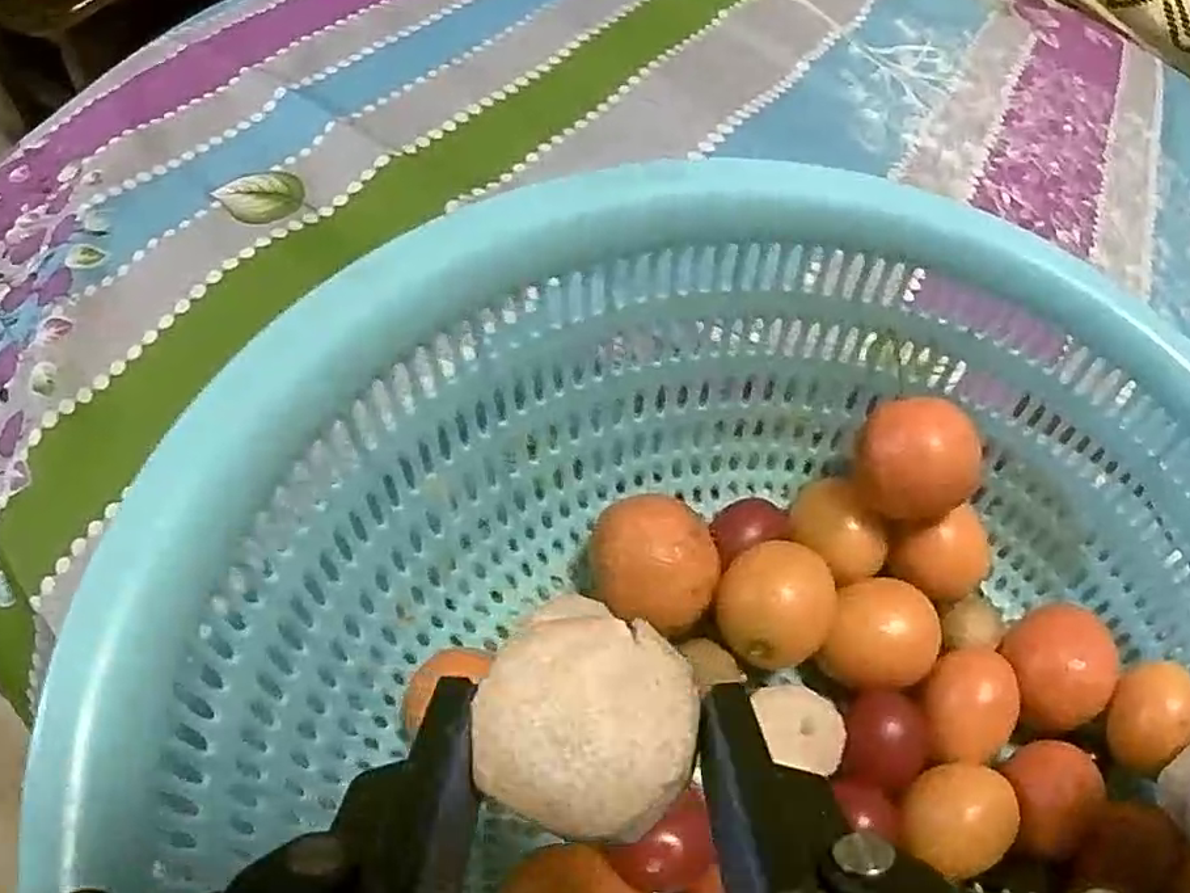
(1) What gripper opening do I need for the pale peeled fruit at pixel (586, 712)?
Solution: Close to 0.030m.
(2) The turquoise perforated basket at pixel (404, 463) is how far from the pale fuzzy fruit at pixel (804, 729)?
Solution: I'd say 0.131m.
(3) I need to know which of the pale fuzzy fruit at pixel (804, 729) and the pale peeled fruit at pixel (586, 712) is farther from the camera.
Solution: The more distant is the pale fuzzy fruit.
(4) I'm trying to figure out if the striped floral sheet at pixel (615, 1) or the turquoise perforated basket is closer to the camera. Which?
Solution: The closer one is the turquoise perforated basket.
